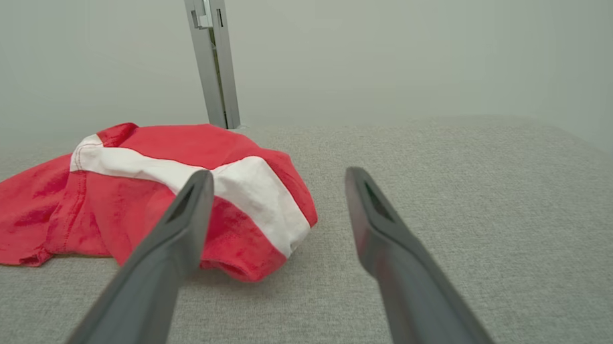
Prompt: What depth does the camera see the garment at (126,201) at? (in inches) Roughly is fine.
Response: The garment at (126,201) lies at roughly 10 inches from the camera.

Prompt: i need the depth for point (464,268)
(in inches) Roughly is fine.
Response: Measured from the camera, point (464,268) is 10 inches away.

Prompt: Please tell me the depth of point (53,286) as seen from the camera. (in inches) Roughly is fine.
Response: From the look of it, point (53,286) is 9 inches from the camera.

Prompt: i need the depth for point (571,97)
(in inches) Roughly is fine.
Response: The estimated depth of point (571,97) from the camera is 30 inches.

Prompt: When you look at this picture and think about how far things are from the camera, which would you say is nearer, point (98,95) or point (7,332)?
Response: Between point (98,95) and point (7,332), the one that comes first in depth is point (7,332).

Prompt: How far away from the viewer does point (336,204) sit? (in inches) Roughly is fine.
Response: From the lens, point (336,204) is about 12 inches away.

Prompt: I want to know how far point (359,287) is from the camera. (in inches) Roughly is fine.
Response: The picture puts point (359,287) at a depth of 9 inches.

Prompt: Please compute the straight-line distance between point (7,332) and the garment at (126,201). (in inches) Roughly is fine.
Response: Measured in 3D, the distance from point (7,332) to the garment at (126,201) is 4 inches.

